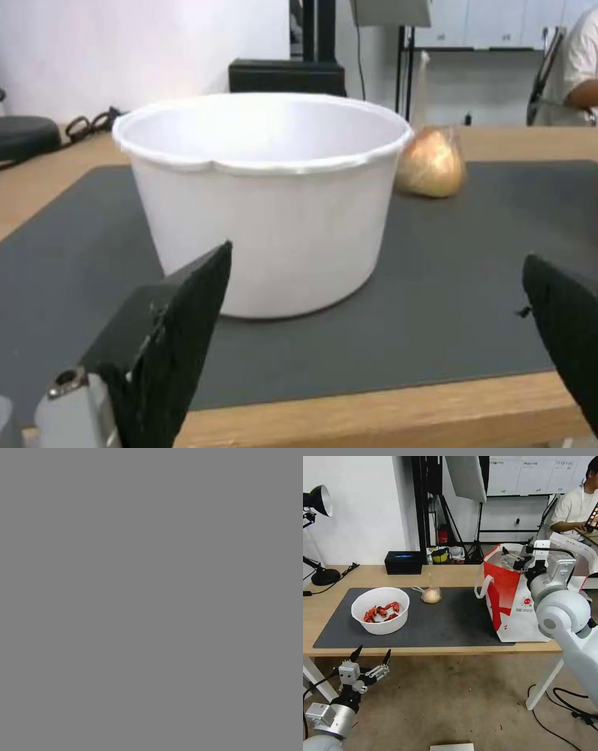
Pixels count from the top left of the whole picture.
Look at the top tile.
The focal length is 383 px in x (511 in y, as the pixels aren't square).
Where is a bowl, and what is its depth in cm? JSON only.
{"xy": [264, 195], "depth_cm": 22.8}
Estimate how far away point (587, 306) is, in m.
0.10
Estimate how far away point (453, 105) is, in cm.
308.6
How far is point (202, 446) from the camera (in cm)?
20.9
